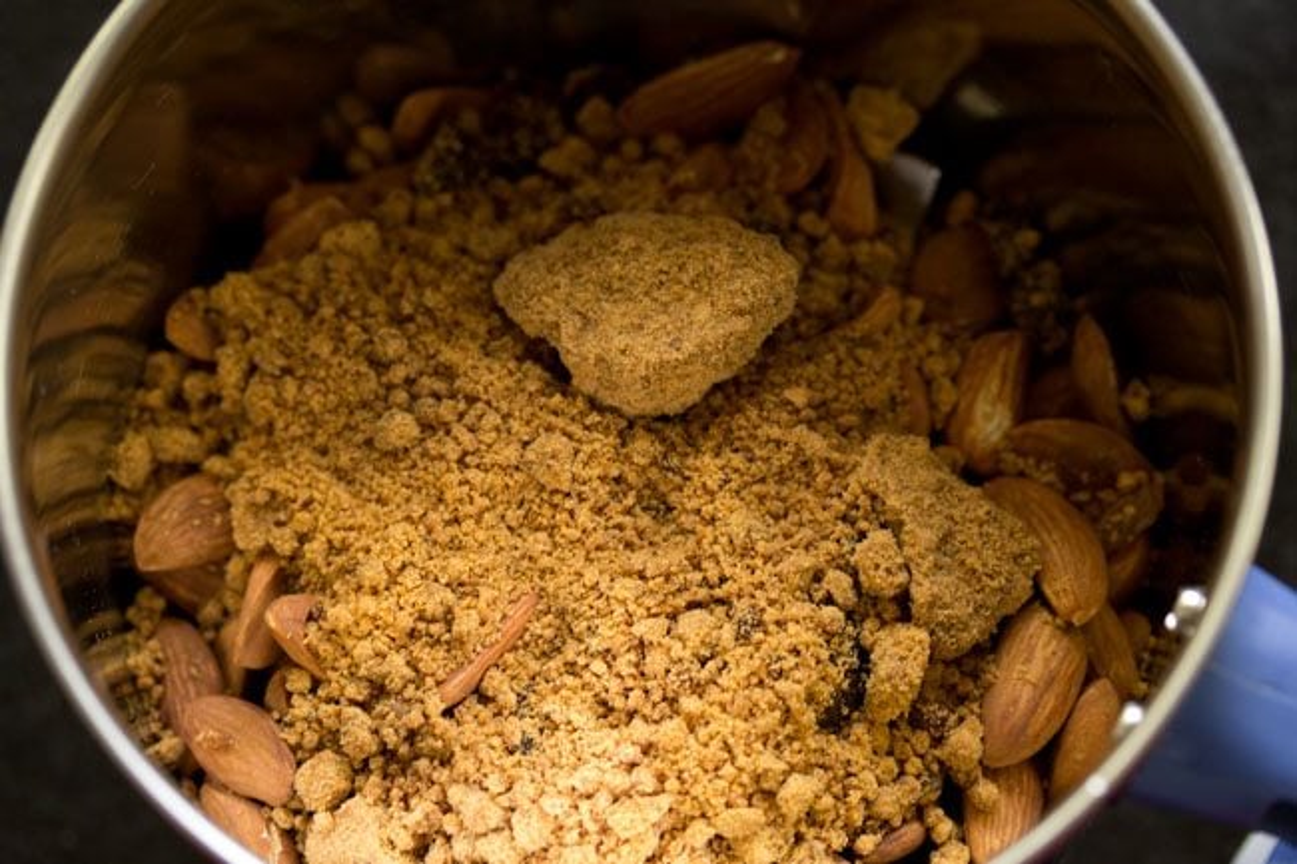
Need the almond near (711,90)'s length.
[a] 0.024 m [b] 0.044 m
[a]

Please compute the straight-line distance between the small powder clump near (651,306) and the almond near (711,90).
[a] 0.038 m [b] 0.070 m
[a]

Let me know the length of the small powder clump near (651,306).
[a] 0.035 m [b] 0.073 m [c] 0.024 m [d] 0.050 m
[a]

